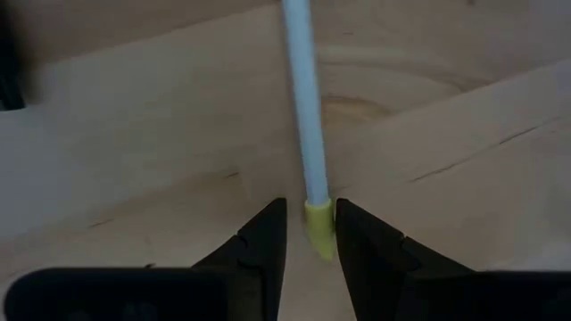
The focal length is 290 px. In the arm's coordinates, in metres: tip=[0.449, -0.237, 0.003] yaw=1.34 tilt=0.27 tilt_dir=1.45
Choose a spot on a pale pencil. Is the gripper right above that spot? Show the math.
Pale pencil: at (303, 116)
Where the gripper would land: (313, 213)
Error right in the picture ≈ -0.004 m
Error up in the picture ≈ 0.037 m
Picture right, in the arm's axes = (cos(yaw), sin(yaw)) = (cos(1.34), sin(1.34)) = (0.229, 0.973)
Picture up, in the arm's axes = (-sin(yaw), cos(yaw)) = (-0.973, 0.229)
Move = error right · picture right + error up · picture up = -0.004 · (0.229, 0.973) + 0.037 · (-0.973, 0.229) = (-0.037, 0.005) m
New position = tip + move = (0.449, -0.237) + (-0.037, 0.005) = (0.412, -0.232) m
Length of the move = √((-0.037)² + 0.005²) = 0.037 m
Lined up (within 0.02 m)? 0.037 ≥ 0.02, so no
